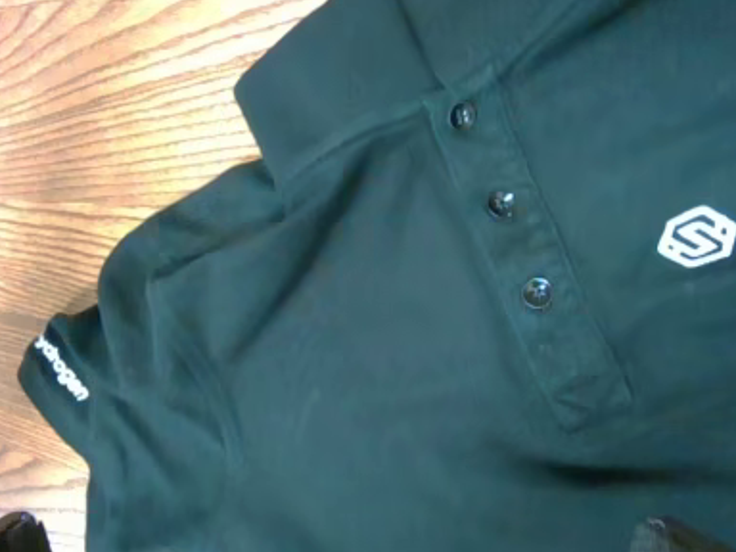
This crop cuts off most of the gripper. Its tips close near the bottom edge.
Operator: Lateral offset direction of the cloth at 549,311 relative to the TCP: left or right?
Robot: right
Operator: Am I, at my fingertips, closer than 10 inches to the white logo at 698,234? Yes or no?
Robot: yes
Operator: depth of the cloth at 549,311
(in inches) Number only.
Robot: 8.8
